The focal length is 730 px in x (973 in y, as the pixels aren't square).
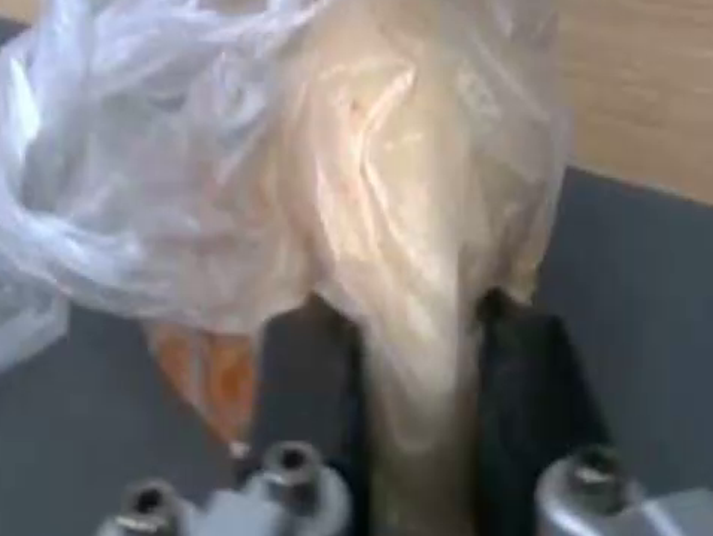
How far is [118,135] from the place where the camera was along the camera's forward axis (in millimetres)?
118

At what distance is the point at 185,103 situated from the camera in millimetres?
115

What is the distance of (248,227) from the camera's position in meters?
0.113

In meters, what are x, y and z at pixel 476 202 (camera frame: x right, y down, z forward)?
(0.018, -0.007, 0.108)

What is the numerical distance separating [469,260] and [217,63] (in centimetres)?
4.5

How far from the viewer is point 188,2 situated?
0.119 meters

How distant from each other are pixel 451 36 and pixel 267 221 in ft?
0.115

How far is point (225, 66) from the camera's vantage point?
0.371 ft

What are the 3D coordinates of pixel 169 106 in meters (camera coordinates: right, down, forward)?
(-0.030, -0.019, 0.115)

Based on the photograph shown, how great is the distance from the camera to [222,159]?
0.367 ft

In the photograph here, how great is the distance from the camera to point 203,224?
0.374ft

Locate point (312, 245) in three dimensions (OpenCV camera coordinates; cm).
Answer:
(-0.7, -0.2, 10.8)

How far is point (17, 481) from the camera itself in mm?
118

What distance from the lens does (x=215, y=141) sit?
0.369ft

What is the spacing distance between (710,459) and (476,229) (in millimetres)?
55
